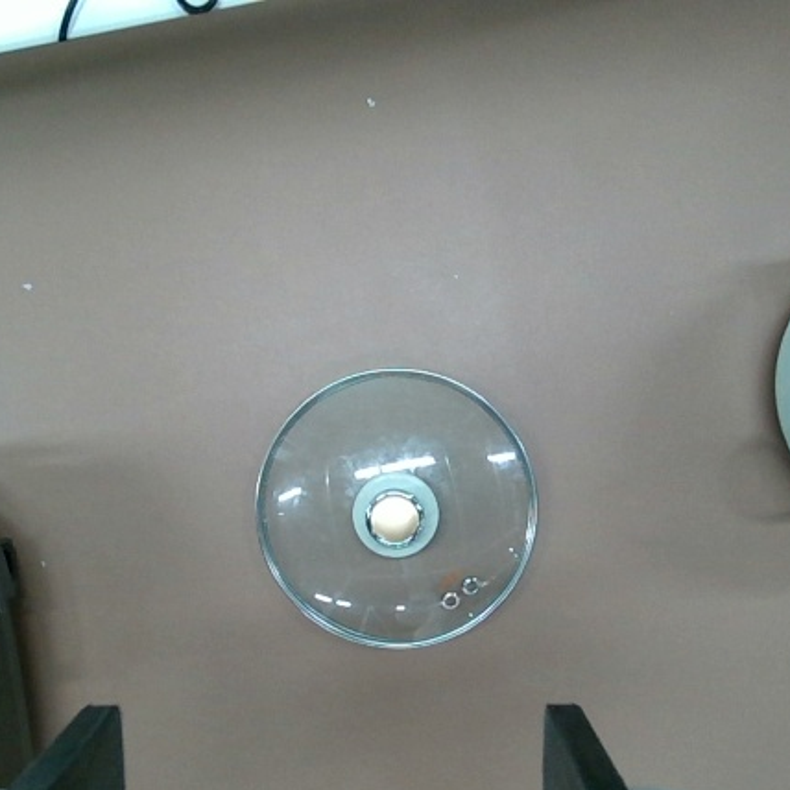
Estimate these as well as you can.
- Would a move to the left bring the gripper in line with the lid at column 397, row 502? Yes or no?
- No.
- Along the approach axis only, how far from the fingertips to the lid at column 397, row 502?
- 15.5 in.
